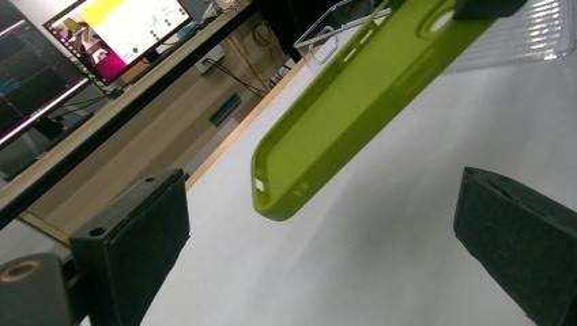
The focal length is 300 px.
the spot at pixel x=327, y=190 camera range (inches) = 10
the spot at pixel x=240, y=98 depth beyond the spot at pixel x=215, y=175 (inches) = 48
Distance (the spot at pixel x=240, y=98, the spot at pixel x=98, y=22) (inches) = 31
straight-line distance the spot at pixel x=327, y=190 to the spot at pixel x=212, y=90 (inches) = 55
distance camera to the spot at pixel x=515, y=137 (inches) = 7
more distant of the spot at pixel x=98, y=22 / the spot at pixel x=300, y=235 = spot at pixel x=98, y=22
